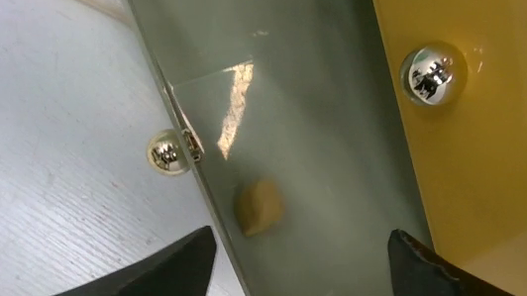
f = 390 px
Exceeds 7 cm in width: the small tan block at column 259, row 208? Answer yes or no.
no

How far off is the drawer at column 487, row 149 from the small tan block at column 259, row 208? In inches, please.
5.5

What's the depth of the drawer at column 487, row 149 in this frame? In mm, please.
142

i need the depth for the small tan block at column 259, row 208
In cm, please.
23.8

